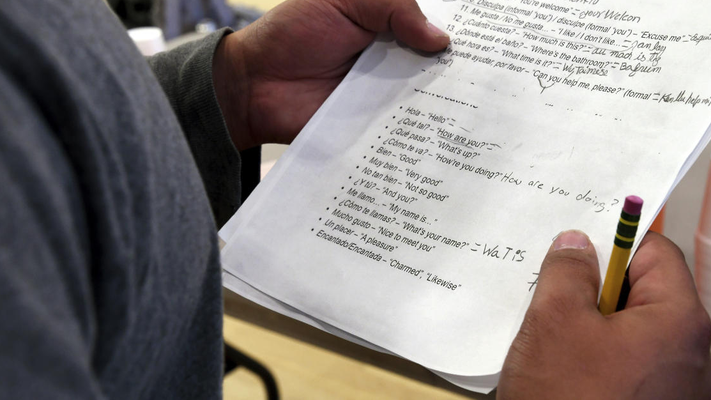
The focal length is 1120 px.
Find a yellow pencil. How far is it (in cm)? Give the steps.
Position in the image: (620, 253)
Edge pixels: (605, 314), (635, 196)
Size in pixels = √((635 - 605)² + (314 - 196)²) = 122 px
Actual size ≈ 5.3 cm
Distance from the camera = focal length × actual size / size in pixels = 1120 × 5.3 / 122 = 48.7 cm
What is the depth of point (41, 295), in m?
0.35
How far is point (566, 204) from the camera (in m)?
0.53
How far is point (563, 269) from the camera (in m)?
0.50
